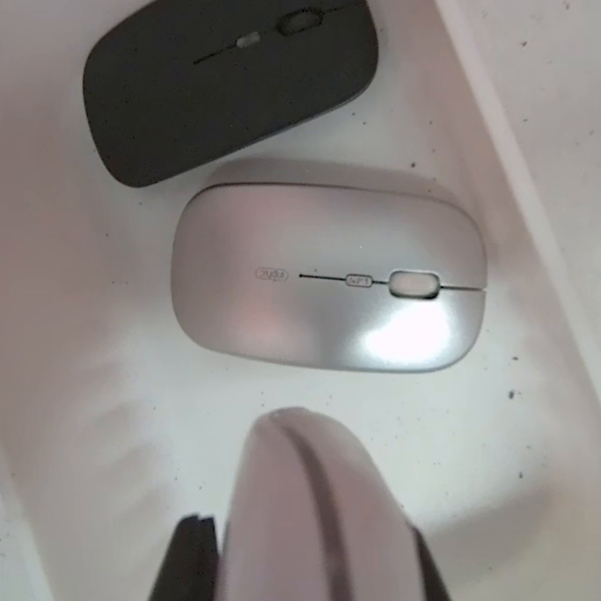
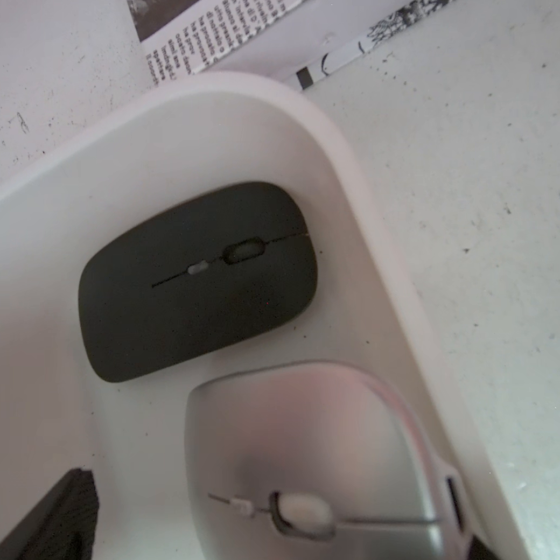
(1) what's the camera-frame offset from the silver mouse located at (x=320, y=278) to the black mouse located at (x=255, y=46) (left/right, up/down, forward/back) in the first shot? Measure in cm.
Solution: 2.2 left, 7.4 up, 0.9 forward
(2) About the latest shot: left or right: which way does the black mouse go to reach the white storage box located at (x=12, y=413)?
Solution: left
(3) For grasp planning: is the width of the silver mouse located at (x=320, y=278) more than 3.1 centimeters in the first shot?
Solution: Yes.
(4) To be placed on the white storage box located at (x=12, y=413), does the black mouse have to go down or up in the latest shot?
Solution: down
